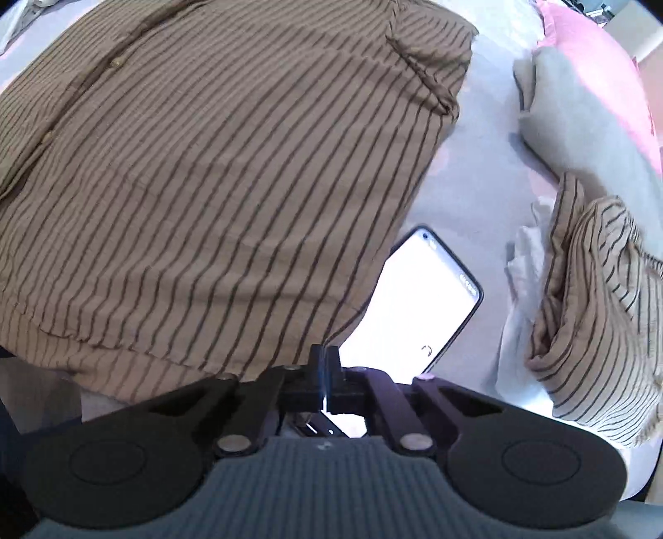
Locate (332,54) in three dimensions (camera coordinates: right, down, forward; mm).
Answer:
(8, -211, 246)

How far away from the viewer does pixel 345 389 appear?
0.291ft

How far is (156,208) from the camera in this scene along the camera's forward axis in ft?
0.614

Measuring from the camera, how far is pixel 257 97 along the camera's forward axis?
219 millimetres

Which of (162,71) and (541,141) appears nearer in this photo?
(162,71)

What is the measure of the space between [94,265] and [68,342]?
5.9cm

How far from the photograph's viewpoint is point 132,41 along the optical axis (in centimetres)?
20.6

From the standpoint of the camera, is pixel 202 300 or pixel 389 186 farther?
pixel 389 186

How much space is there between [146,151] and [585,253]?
0.327 m

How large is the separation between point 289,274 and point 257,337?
0.147ft

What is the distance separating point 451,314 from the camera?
209 millimetres

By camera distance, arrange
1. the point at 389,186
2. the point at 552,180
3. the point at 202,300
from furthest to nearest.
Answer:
1. the point at 552,180
2. the point at 389,186
3. the point at 202,300

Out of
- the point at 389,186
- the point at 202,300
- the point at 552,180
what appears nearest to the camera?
the point at 202,300

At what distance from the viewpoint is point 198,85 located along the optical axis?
21.1 centimetres

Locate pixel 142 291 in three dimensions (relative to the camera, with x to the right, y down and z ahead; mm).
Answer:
(-118, 14, 175)

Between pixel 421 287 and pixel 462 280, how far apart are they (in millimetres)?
38

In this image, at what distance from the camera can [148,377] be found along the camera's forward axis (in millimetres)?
165

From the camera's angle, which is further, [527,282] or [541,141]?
[541,141]

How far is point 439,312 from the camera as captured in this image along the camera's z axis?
8.16 inches

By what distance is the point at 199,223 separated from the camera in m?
0.191

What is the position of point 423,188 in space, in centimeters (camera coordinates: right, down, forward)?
(8.1, -6.6, 23.3)

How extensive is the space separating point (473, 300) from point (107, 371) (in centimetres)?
27.0

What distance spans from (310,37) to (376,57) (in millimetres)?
72
